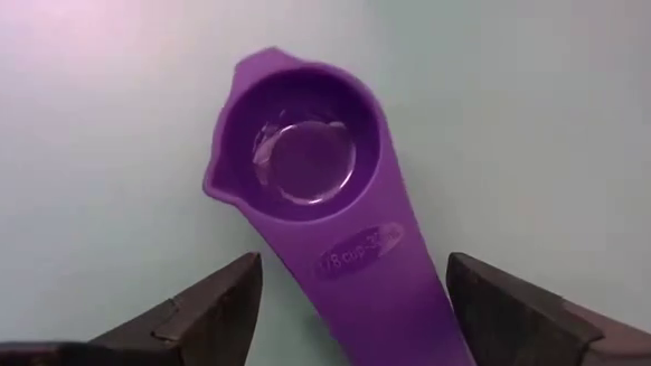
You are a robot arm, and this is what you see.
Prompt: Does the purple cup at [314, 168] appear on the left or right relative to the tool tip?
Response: Left.

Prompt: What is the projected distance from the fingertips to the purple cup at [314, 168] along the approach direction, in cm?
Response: 1.0 cm.

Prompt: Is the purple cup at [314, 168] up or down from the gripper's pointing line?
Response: Up.

